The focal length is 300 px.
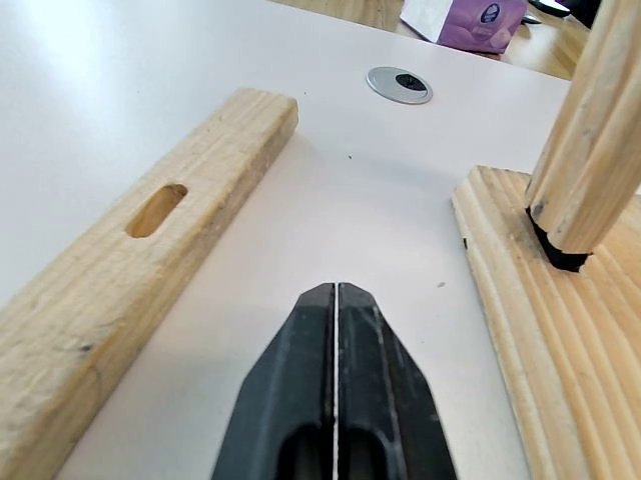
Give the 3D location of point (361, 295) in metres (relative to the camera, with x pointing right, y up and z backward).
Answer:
(0.008, -0.009, -0.082)

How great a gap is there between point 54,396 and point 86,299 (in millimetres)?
28

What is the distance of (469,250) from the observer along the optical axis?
159mm

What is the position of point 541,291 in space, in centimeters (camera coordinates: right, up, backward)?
(8.6, -1.1, -12.4)

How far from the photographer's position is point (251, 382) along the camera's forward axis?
6.1 centimetres

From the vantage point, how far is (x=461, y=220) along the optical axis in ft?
0.553

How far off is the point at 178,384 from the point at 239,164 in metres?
0.096

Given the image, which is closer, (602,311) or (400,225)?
(602,311)

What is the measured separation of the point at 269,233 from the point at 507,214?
0.380 ft

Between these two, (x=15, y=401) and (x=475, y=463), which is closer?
(x=15, y=401)

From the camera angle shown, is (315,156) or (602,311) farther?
(315,156)

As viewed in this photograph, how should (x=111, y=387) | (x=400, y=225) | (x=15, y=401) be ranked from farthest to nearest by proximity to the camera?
(x=400, y=225) → (x=111, y=387) → (x=15, y=401)

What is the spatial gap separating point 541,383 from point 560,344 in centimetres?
1.6

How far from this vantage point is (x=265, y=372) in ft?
0.205

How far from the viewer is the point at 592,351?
0.112 m

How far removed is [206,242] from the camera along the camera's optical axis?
0.416ft

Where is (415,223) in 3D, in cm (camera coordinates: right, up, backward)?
(4.8, 2.3, -17.0)

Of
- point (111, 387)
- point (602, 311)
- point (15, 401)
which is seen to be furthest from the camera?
point (602, 311)

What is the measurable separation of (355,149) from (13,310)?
7.10 inches

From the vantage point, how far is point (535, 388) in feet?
0.361

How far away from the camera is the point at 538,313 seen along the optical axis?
11.7 cm

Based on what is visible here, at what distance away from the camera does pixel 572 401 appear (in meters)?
0.100

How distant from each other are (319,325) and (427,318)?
3.18 inches
